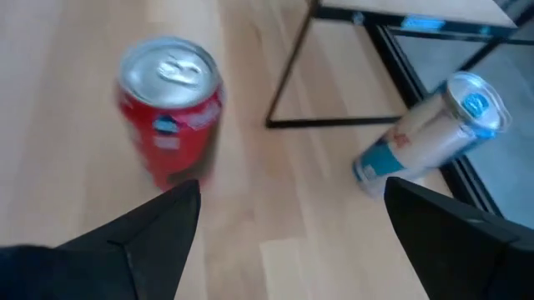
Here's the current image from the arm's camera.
Q: When swapping the silver can located at (460, 117) and the red can located at (169, 95), which object travels toward the right of the frame: the red can located at (169, 95) or the silver can located at (460, 117)?
A: the red can
Q: If this photo were rotated 90 degrees clockwise, would the silver can located at (460, 117) end up above or below the red can located at (169, 95)?
A: below
